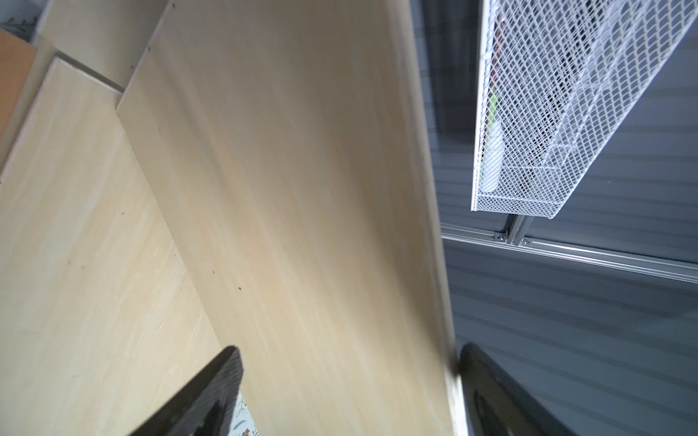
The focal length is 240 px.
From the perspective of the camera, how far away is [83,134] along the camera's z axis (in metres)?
0.220

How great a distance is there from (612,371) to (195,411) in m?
0.819

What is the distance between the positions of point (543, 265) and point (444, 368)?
29.89 inches

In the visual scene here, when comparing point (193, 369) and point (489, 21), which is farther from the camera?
point (193, 369)

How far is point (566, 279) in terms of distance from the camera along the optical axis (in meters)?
0.627

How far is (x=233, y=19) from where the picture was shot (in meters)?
0.091

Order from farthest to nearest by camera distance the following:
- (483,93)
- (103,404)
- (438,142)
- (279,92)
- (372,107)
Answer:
(438,142)
(103,404)
(483,93)
(279,92)
(372,107)

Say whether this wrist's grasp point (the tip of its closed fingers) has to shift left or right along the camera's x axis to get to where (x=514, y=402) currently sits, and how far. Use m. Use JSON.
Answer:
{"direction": "right", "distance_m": 0.045}

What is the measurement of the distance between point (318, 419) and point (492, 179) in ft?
1.154

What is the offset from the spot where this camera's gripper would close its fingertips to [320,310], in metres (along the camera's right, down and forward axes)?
(-0.014, -0.007, 0.027)

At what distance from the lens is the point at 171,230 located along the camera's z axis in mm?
262

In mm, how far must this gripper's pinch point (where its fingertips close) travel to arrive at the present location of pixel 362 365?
26

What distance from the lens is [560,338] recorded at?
1.930 feet

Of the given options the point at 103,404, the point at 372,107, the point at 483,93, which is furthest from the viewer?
the point at 103,404

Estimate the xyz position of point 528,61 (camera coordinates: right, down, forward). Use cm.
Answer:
(17.3, -14.1, 23.6)

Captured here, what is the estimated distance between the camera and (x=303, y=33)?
73mm

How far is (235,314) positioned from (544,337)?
72.7 cm

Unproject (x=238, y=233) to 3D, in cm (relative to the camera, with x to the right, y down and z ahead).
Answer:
(-6.9, 0.9, 15.4)

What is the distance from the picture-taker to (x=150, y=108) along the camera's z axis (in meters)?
0.178

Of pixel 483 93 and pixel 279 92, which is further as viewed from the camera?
pixel 483 93

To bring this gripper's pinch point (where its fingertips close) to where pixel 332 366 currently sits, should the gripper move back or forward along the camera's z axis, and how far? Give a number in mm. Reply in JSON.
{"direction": "forward", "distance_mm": 38}

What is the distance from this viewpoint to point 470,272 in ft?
2.383

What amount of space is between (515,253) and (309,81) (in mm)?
800

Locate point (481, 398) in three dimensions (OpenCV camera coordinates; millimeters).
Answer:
(44, 56, 81)

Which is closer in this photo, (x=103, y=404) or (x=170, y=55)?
(x=170, y=55)

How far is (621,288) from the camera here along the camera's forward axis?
1.897 ft

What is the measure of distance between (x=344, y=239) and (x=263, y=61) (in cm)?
6.8
